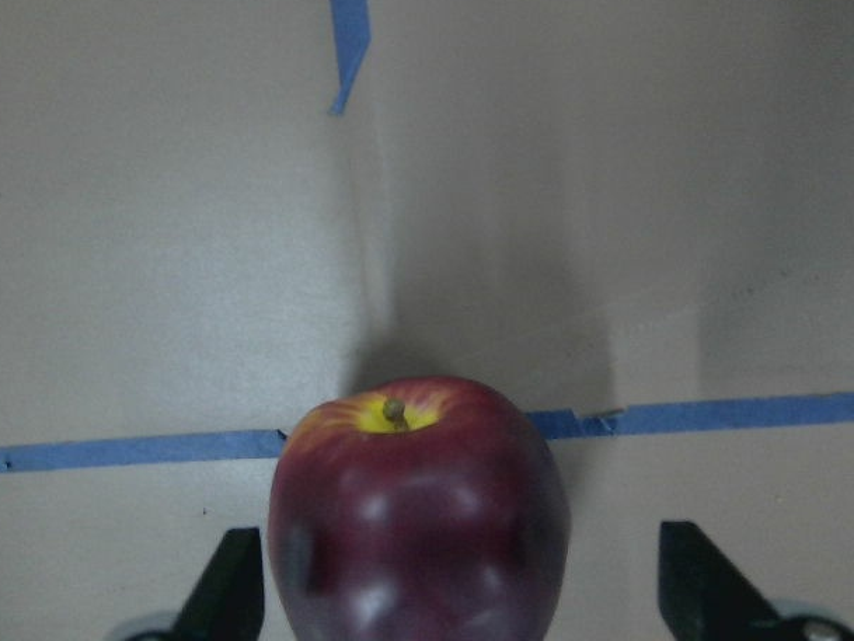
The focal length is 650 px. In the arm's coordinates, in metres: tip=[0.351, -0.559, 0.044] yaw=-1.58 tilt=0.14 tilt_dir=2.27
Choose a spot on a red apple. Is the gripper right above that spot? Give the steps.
Red apple: at (419, 522)
Spot straight below the gripper: (456, 539)
Gap right in the image ≈ -0.007 m
Gap up in the image ≈ 0.013 m
Image right, in the arm's axes = (cos(yaw), sin(yaw)) = (cos(-1.58), sin(-1.58)) = (-0.009, -1.000)
Image up, in the arm's axes = (-sin(yaw), cos(yaw)) = (1.000, -0.009)
Move = gap right · image right + gap up · image up = -0.007 · (-0.009, -1.000) + 0.013 · (1.000, -0.009) = (0.013, 0.007) m
New position = tip + move = (0.351, -0.559) + (0.013, 0.007) = (0.364, -0.552) m
Distance to move = √(0.013² + 0.007²) = 0.015 m
Lined up (within 0.02 m)? 0.015 < 0.02, so yes
